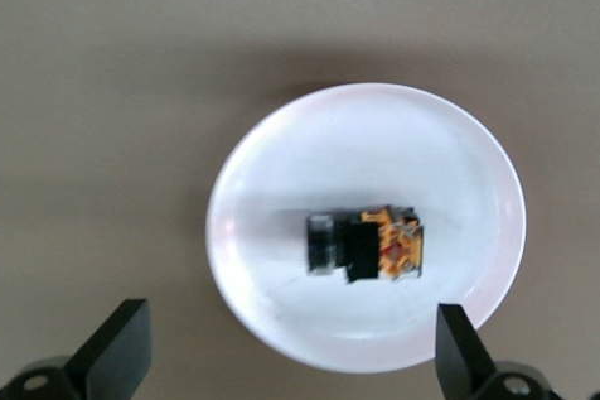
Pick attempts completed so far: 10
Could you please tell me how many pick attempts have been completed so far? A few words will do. 10 pick attempts
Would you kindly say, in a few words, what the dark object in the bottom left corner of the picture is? A gripper finger
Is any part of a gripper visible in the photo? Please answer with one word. Yes
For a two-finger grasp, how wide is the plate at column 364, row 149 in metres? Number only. 0.184
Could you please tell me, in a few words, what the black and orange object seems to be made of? Mostly plastic
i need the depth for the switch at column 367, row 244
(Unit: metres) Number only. 0.274
